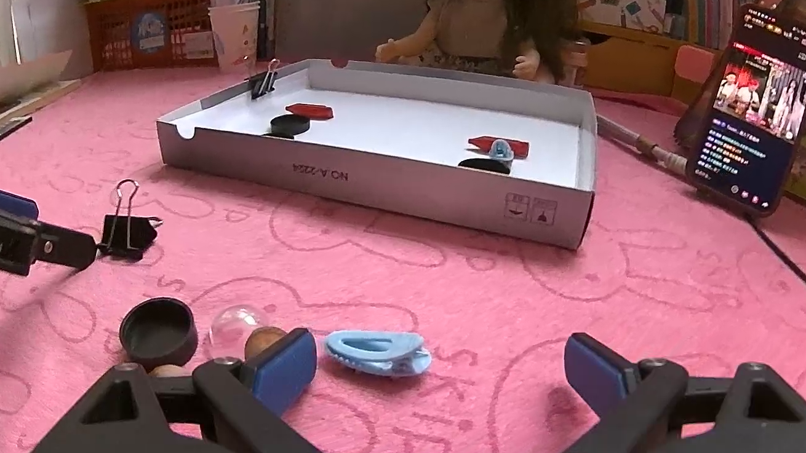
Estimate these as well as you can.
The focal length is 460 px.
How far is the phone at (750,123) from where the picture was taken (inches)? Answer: 11.2 inches.
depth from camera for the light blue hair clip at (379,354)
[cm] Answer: 15.5 centimeters.
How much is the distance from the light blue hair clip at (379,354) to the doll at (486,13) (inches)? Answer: 16.9 inches.
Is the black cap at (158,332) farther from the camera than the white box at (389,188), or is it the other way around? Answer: The white box.
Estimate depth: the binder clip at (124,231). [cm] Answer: 20.7 centimeters.
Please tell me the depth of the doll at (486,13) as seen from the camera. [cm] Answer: 47.2 centimeters.
